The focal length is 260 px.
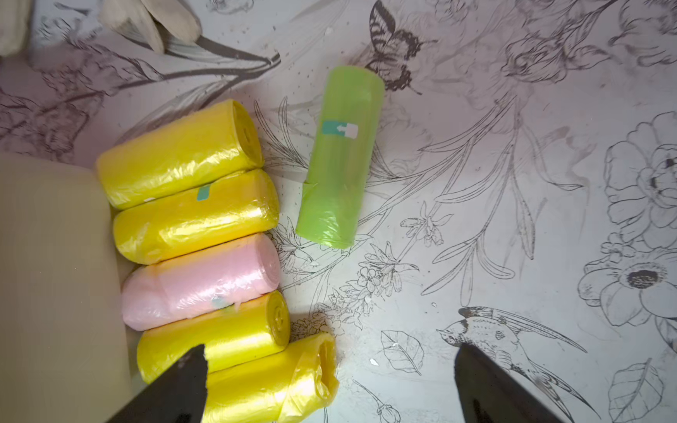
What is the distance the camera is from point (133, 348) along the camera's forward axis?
0.224 meters

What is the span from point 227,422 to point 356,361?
0.117 m

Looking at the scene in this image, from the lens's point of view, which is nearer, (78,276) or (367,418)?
(78,276)

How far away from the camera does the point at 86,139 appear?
0.268 metres

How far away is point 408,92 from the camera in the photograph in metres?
0.241

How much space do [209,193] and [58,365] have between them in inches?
5.54

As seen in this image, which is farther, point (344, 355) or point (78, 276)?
point (344, 355)

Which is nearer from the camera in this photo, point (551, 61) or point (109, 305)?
point (109, 305)

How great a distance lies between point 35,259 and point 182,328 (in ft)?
0.352

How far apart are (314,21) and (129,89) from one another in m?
0.199

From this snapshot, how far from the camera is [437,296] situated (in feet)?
0.792

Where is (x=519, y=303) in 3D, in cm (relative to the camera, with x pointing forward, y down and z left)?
(23.6, 7.7, -16.1)

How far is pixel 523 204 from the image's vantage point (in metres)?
0.235

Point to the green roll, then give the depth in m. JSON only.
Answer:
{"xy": [340, 158], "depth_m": 0.202}

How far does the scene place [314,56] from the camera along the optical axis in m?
0.248

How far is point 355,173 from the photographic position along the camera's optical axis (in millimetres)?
207

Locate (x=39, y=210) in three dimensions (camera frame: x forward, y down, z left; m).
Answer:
(0.163, -0.001, 0.193)

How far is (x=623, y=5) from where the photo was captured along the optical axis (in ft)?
0.744
